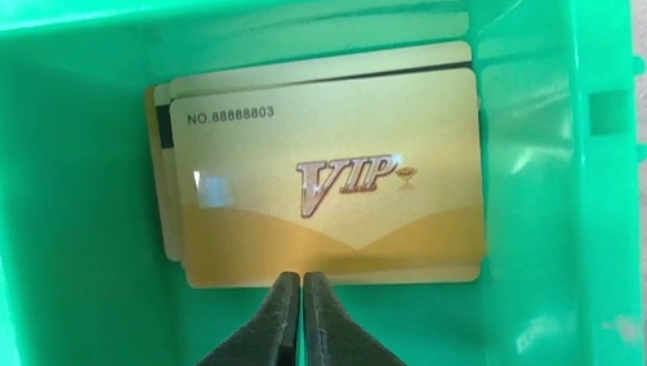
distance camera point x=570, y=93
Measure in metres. It's about 0.101 m away.
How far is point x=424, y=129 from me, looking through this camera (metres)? Roughly 0.152 m from the viewpoint.
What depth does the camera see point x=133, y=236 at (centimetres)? 15.2 cm, roughly.
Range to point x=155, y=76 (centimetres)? 15.1 cm from the camera.
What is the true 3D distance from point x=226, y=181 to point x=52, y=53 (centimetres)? About 5.6 cm.
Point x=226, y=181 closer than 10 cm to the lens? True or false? False
